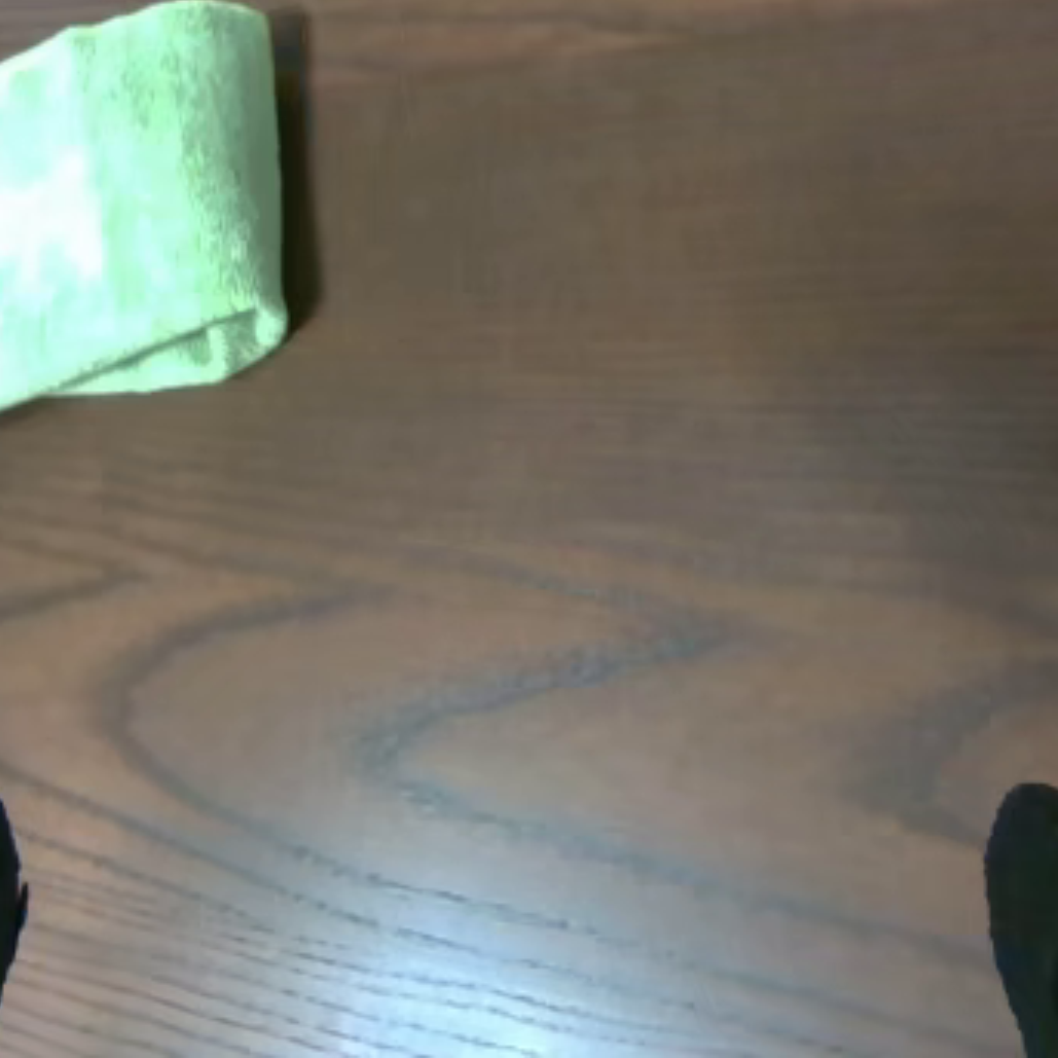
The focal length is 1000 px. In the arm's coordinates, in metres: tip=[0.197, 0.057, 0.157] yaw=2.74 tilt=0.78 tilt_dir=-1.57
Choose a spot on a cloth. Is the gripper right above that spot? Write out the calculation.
Cloth: at (75, 223)
Spot straight below the gripper: (737, 815)
Offset right in the image ≈ -0.196 m
Offset up in the image ≈ 0.182 m
Image right, in the arm's axes = (cos(yaw), sin(yaw)) = (cos(2.74), sin(2.74)) = (-0.920, 0.391)
Image up, in the arm's axes = (-sin(yaw), cos(yaw)) = (-0.391, -0.920)
Move = offset right × image right + offset up × image up = -0.196 × (-0.920, 0.391) + 0.182 × (-0.391, -0.920) = (0.109, -0.244) m
Goal = tip + move = (0.197, 0.057) + (0.109, -0.244) = (0.306, -0.187) m
Distance to move = √(0.109² + (-0.244)²) = 0.267 m
Lined up (within 0.02 m)? 0.267 ≥ 0.02, so no
